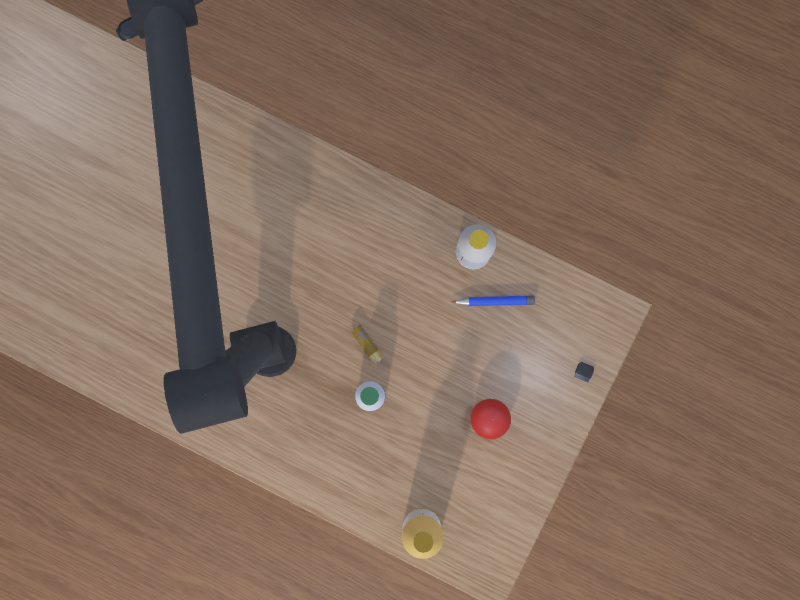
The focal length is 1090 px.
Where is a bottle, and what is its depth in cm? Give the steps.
Location: (422, 533)
Opposite edges: (402, 533), (442, 533)
Size in the image = 442 - 402 = 40 px
Physical size ≈ 6.2 cm
Distance from the camera = focal length * physical size / size in the image = 1090 * 6.2 / 40 = 168.9 cm
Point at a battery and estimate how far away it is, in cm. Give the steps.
Location: (367, 344)
Opposite edges: (355, 327), (379, 361)
Size in the image = sqrt((379 - 355)^2 + (361 - 327)^2) = 42 px
Physical size ≈ 7.1 cm
Distance from the camera = focal length * physical size / size in the image = 1090 * 7.1 / 42 = 184.3 cm
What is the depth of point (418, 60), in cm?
276.8
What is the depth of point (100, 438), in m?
2.690
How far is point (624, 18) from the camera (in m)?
2.774
